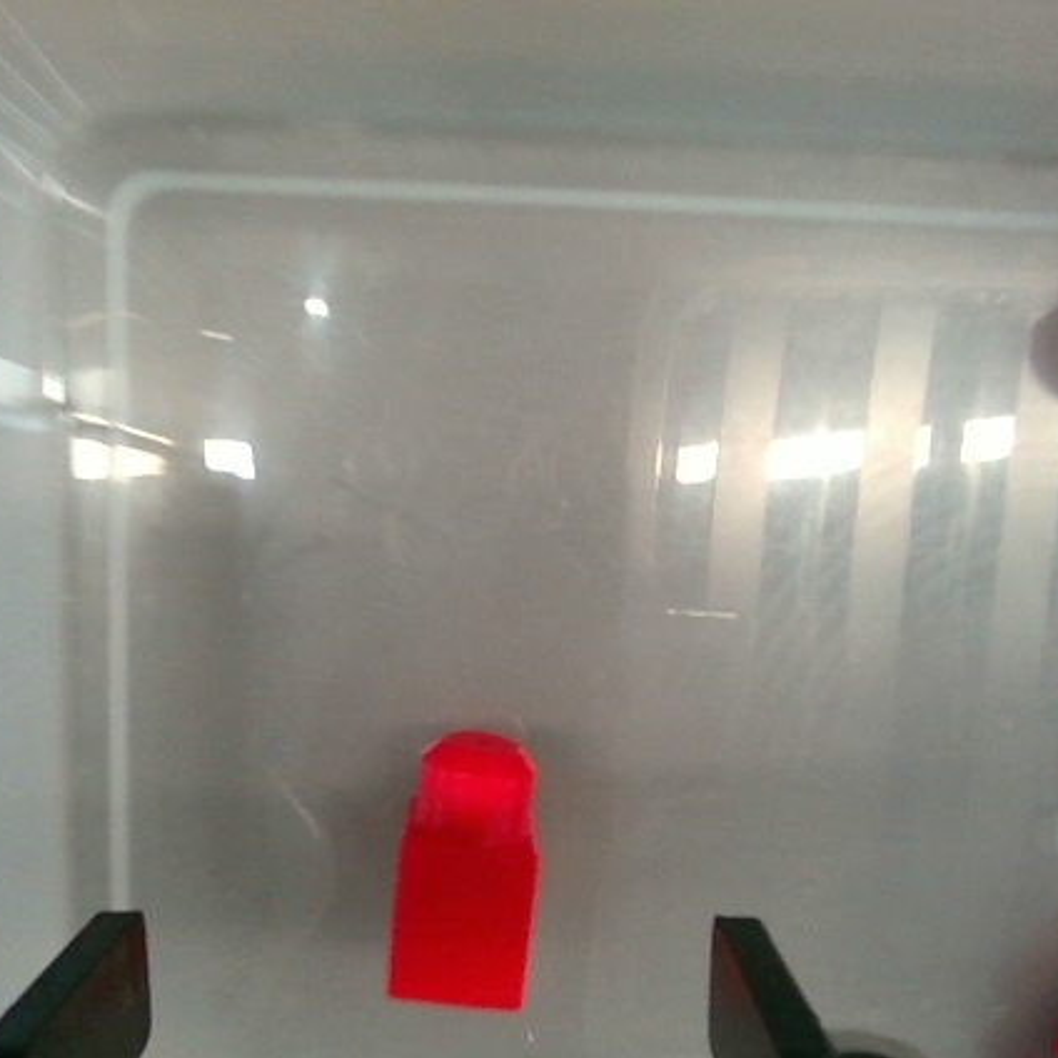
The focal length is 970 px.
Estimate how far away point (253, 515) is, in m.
0.236
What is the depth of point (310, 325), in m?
0.230
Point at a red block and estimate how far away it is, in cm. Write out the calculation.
Location: (467, 859)
Edges: (452, 1005), (483, 735)
Size in the image = sqrt((483 - 452)^2 + (1005 - 735)^2) = 272 px
True size: about 6.1 cm
Distance = focal length * true size / size in the image = 970 * 6.1 / 272 = 21.8 cm
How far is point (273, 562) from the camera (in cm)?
23.7
